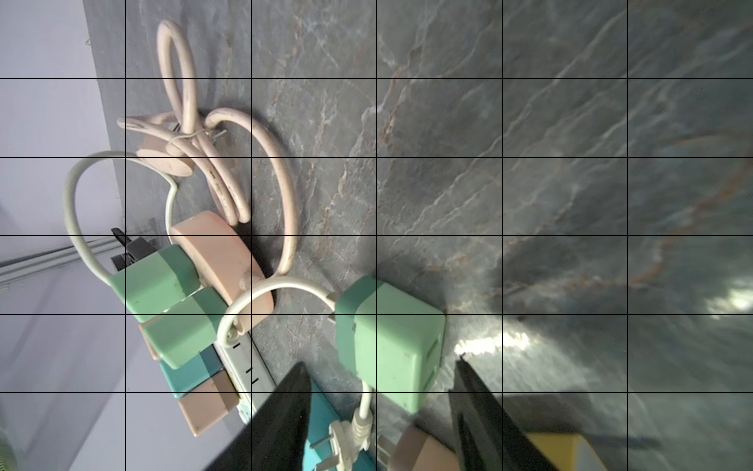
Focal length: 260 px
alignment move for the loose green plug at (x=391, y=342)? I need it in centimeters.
right: 0.5 cm / up: 0.4 cm
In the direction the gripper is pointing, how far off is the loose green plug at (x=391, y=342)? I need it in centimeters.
1.3 cm
